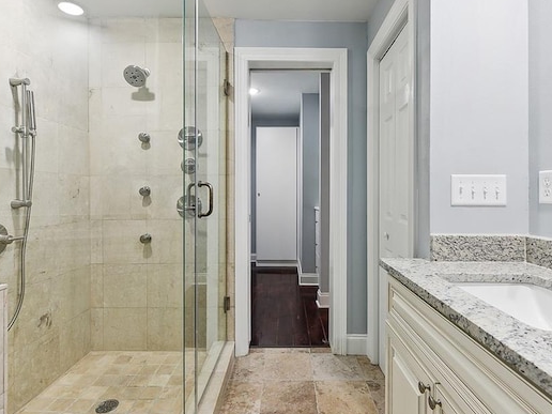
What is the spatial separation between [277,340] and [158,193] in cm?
155

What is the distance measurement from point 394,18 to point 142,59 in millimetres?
1333

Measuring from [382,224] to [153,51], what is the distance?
168 centimetres

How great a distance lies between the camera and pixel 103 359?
1.70 meters

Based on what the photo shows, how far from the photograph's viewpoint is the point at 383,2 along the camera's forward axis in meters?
2.06

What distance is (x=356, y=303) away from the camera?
245cm

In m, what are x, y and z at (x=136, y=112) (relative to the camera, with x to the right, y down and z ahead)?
(-0.72, -0.49, 1.78)

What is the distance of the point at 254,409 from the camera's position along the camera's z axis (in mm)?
1816

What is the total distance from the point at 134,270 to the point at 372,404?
145 centimetres

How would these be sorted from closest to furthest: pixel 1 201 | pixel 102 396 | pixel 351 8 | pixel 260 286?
pixel 1 201, pixel 102 396, pixel 351 8, pixel 260 286

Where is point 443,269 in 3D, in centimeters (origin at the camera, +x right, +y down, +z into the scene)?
(58, 21, 118)

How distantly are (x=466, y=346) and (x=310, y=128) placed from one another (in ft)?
13.3

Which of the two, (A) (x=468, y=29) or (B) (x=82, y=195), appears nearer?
(A) (x=468, y=29)

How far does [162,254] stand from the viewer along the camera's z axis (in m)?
1.75

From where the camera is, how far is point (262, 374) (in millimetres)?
2161

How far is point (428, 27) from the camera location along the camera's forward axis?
4.49ft

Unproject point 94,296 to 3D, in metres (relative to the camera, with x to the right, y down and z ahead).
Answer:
(-0.90, 0.45, 1.73)

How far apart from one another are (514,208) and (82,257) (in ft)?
6.29

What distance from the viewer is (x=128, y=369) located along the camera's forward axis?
1.69 meters

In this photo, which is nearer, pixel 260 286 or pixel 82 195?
pixel 82 195

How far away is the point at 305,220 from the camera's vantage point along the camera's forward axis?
4.62 meters

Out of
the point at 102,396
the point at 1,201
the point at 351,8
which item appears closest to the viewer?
the point at 1,201

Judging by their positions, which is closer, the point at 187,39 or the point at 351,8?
the point at 187,39
